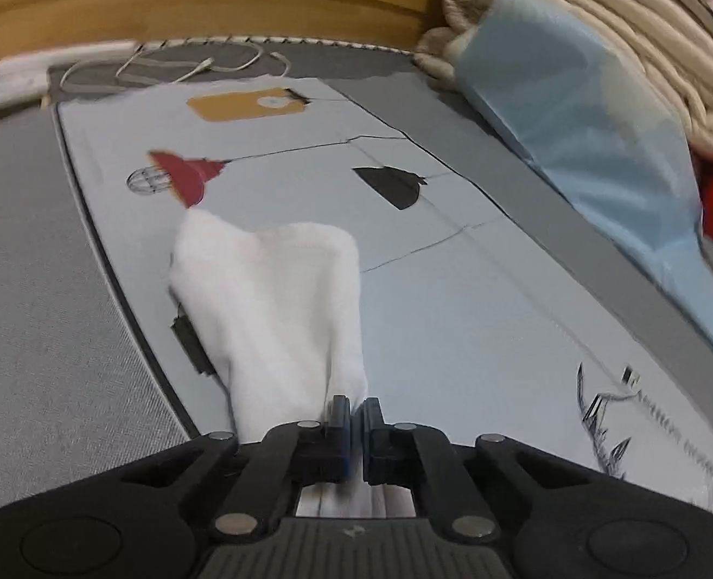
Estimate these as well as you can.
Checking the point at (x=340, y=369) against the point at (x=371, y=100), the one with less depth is the point at (x=340, y=369).
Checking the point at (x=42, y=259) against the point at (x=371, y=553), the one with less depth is the point at (x=371, y=553).
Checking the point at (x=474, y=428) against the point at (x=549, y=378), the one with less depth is the point at (x=474, y=428).
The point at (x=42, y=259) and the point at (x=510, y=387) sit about 27.1 centimeters from each other.
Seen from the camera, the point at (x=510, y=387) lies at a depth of 21.0 centimeters.
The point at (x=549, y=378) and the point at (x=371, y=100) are 38.4 centimeters apart.
